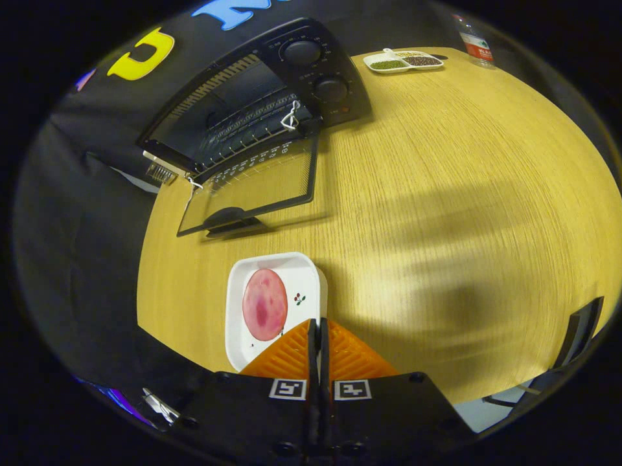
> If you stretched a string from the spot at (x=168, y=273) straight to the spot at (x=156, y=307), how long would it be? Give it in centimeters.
13.7
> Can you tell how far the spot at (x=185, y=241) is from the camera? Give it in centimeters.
34.5
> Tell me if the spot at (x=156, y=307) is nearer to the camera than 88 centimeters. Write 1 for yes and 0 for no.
1
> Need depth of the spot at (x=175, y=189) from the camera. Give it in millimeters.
486
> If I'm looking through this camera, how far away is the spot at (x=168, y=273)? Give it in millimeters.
360
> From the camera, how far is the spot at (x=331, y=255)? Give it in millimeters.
188
